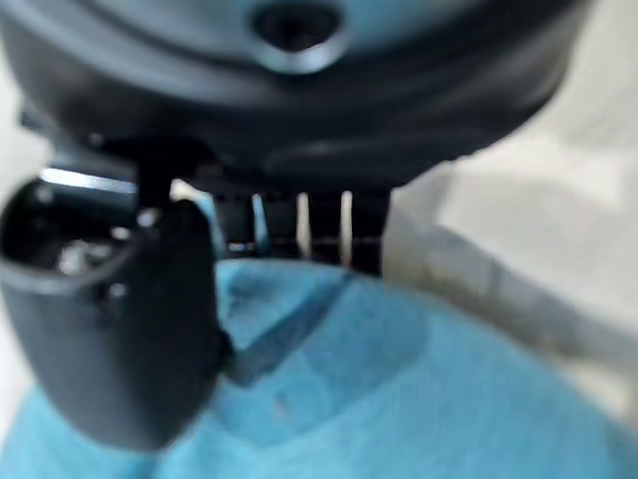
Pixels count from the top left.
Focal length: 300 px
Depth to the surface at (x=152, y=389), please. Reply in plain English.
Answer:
About 0.062 m from the camera.
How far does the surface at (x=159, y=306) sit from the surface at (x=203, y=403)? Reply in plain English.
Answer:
Somewhere around 0.033 m.
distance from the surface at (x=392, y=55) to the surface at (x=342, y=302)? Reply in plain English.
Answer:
0.072 m
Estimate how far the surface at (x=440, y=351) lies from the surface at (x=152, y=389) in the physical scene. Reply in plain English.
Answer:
Straight line: 0.082 m.
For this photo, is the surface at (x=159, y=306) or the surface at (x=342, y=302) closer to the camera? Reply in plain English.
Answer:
The surface at (x=159, y=306) is closest.
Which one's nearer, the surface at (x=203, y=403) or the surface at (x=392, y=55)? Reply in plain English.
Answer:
It looks like the surface at (x=392, y=55) is nearer.
